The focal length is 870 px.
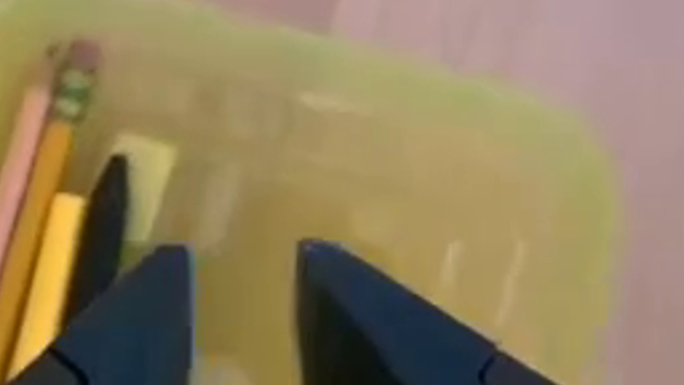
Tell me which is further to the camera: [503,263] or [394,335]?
[503,263]

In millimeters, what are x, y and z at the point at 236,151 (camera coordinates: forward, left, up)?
(215, 27, 10)

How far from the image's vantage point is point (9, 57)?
20.3 centimetres

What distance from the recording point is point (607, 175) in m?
0.23

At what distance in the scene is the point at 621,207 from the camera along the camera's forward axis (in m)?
0.23

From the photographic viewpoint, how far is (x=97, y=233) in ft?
0.67

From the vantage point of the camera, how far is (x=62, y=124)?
202mm

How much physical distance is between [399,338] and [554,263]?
156mm

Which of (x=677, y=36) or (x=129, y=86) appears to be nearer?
(x=129, y=86)

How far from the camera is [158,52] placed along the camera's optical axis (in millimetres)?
211

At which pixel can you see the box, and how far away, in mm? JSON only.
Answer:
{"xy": [420, 177], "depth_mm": 224}

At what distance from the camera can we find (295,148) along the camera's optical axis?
0.22 meters

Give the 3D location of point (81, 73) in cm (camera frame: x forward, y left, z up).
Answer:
(20.6, 6.4, 2.9)

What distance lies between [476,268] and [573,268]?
0.02 meters

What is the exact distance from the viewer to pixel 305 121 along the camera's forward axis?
0.22 metres

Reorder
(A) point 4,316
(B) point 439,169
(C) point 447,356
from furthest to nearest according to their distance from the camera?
(B) point 439,169 → (A) point 4,316 → (C) point 447,356

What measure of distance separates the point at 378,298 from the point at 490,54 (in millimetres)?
148

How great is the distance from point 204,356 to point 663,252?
184 millimetres
